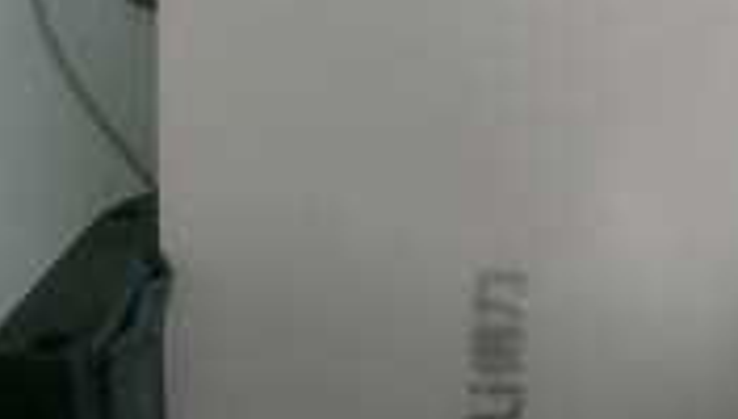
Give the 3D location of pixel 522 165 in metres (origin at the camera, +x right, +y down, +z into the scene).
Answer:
(0.013, -0.004, 0.079)

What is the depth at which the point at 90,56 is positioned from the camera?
0.113 metres

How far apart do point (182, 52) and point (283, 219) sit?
0.017m

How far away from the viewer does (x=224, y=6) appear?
0.266ft

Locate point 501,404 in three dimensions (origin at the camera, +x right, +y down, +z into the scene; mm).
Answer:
(12, 17, 81)

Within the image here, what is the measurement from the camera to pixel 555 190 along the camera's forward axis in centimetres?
7.9

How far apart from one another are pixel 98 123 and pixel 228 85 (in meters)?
0.038

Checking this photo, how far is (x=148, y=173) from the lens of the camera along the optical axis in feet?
0.371

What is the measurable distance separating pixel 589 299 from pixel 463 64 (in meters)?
0.023

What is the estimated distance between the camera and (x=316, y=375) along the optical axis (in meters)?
0.083

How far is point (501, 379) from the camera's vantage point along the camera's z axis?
0.081 m

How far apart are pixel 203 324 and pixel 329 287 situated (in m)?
0.012

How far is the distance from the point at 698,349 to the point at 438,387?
0.92 inches

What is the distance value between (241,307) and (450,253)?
2.0 centimetres

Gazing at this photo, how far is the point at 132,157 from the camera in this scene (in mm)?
113

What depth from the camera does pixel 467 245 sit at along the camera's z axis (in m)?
0.080

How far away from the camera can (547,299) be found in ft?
0.261

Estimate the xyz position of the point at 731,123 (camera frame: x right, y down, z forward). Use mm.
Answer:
(32, -7, 78)
